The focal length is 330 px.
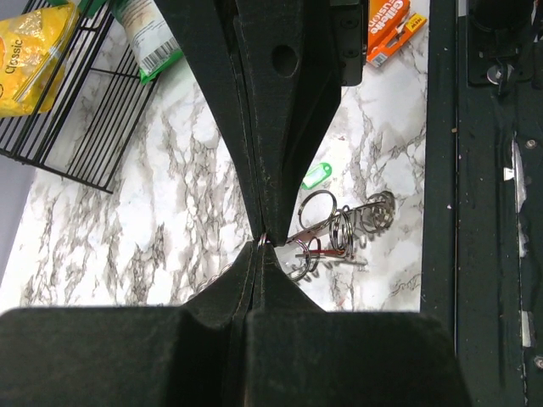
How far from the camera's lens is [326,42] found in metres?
0.12

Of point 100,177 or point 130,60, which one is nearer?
point 100,177

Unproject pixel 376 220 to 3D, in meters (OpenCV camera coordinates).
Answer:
(0.131, 0.017, 0.424)

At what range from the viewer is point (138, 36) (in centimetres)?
52.8

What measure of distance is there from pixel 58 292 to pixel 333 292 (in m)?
0.46

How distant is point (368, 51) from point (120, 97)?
1.462ft

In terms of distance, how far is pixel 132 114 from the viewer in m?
0.59

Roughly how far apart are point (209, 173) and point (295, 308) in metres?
0.46

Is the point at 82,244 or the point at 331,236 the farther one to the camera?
the point at 82,244

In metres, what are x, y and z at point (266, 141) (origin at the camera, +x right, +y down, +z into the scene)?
(-0.002, -0.024, 0.119)

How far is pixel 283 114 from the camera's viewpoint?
4.42 inches

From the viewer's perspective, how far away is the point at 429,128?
43.3cm

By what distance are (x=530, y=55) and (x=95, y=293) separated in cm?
69.9

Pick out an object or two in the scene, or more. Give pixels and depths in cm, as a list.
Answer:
- green key (316, 175): 46.2 cm

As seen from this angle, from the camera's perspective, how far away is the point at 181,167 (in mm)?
538

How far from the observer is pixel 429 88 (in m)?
0.45

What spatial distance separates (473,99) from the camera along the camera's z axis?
0.42 metres

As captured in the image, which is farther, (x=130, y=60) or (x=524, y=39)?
(x=130, y=60)
